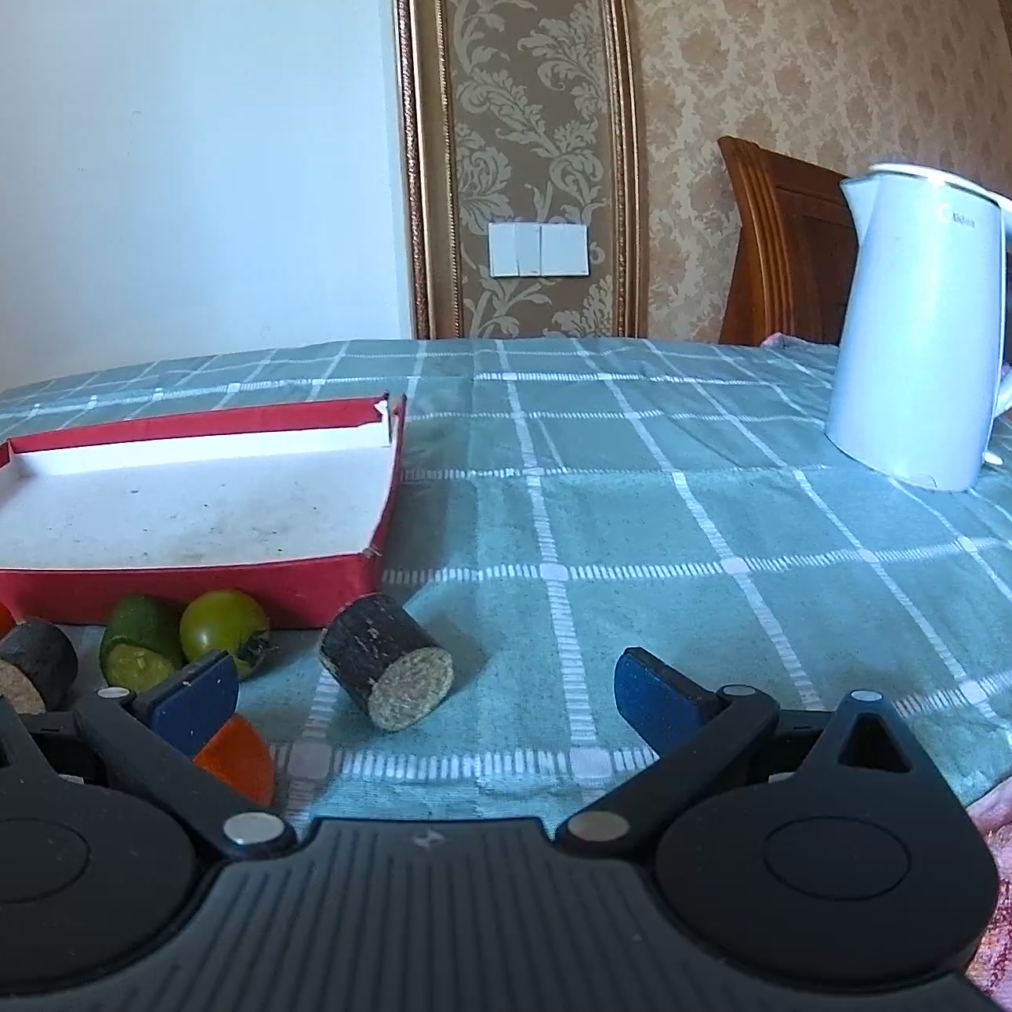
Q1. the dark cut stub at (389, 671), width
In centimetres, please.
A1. about 3.1 centimeters

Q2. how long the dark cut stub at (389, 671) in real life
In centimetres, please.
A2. about 4.4 centimeters

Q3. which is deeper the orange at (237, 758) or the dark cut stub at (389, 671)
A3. the dark cut stub

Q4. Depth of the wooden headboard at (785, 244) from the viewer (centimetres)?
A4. about 86.6 centimeters

